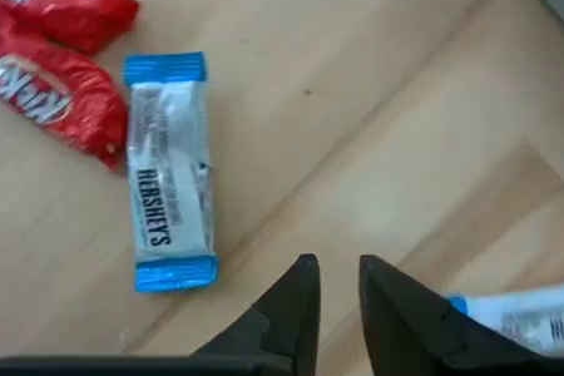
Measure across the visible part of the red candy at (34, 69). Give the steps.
Physical span ~ 2.8 cm
Edges: (12, 106), (51, 43)
Apparent span = sqrt((51 - 12)**2 + (106 - 43)**2) = 74 px
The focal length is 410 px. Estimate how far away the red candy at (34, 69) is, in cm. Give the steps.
Depth = focal length * physical span / apparent span = 410 * 2.8 / 74 = 15.5 cm
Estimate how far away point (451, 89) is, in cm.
18.5
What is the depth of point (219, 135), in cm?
17.4
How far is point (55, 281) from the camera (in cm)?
16.5
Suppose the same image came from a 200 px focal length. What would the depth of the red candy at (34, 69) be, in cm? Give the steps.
Depth = focal length * physical span / apparent span = 200 * 2.8 / 74 = 7.6 cm
